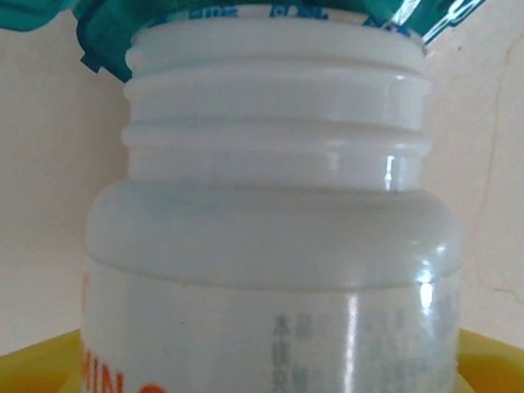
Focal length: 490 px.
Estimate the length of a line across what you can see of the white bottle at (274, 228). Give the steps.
Physical size: about 4.3 cm
Edges: (87, 228), (456, 228)
Size in pixels = 456 - 87 = 369 px
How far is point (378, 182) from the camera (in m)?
0.053
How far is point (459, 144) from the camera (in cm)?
10.4
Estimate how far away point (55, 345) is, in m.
0.073
